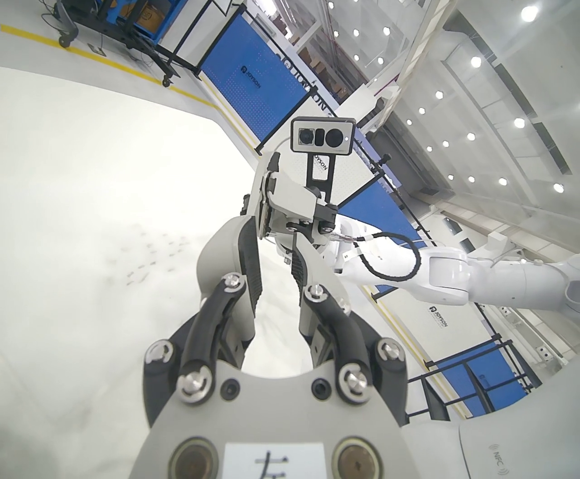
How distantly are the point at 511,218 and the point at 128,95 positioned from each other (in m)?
6.830

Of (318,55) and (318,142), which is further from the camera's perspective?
(318,55)

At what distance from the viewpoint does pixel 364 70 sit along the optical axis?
17.061 feet

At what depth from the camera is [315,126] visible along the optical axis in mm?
215

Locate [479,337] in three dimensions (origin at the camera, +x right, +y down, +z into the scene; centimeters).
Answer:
(296.2, 147.7, 305.4)

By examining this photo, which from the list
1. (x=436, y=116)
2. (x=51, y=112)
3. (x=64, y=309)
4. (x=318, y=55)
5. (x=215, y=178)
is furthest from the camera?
(x=318, y=55)

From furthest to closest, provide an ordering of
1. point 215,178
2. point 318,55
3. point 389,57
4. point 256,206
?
point 318,55
point 389,57
point 215,178
point 256,206

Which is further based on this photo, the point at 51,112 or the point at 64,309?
the point at 51,112

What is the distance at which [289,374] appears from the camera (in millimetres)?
336

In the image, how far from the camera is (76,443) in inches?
5.16

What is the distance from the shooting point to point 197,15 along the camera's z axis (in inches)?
96.96

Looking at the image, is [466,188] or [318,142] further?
[466,188]

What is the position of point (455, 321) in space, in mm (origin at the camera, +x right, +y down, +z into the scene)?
(2613, 1244, 3135)

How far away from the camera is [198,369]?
6.2 cm

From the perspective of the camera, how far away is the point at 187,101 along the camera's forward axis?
244.7 centimetres

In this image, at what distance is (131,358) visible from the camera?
0.617 feet

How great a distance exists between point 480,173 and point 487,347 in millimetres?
4174

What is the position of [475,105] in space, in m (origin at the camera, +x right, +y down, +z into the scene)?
(3.819, -2.633, 3.961)

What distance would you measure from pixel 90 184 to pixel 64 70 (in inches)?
73.32

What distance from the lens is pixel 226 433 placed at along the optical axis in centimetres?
5.0

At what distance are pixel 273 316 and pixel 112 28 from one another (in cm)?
286.3

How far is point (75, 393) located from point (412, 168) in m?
7.344

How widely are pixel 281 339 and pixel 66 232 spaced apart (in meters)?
0.322
